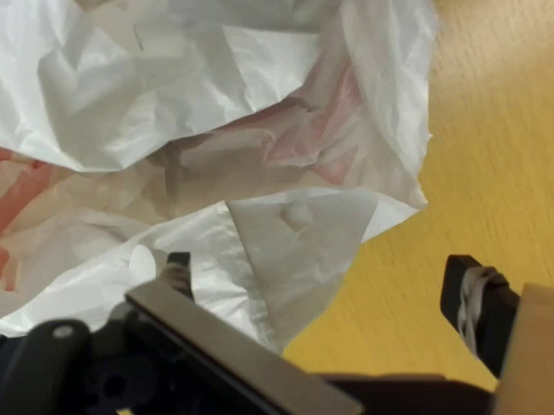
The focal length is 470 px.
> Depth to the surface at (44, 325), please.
roughly 98 millimeters
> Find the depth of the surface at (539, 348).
roughly 101 millimeters
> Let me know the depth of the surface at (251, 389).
roughly 79 millimeters
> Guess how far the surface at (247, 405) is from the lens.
roughly 80 millimeters
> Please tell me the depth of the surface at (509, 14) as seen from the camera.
roughly 286 millimeters
